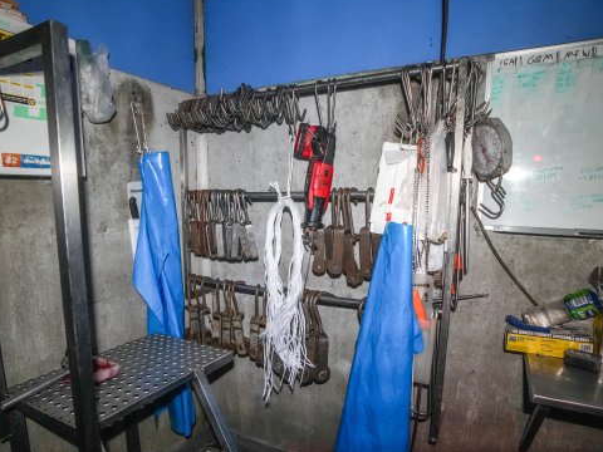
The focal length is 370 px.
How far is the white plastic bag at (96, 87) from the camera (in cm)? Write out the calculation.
Edge pixels: (86, 40), (95, 124)
True size ≈ 39.5 cm
Apparent size = sqrt((95 - 86)^2 + (124 - 40)^2) = 84 px
Depth = focal length * true size / apparent size = 370 * 39.5 / 84 = 174.0 cm
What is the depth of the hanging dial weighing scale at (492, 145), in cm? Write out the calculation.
Edge pixels: (490, 116), (490, 180)
True size ≈ 27.9 cm
Apparent size = 180 - 116 = 64 px
Depth = focal length * true size / apparent size = 370 * 27.9 / 64 = 161.3 cm
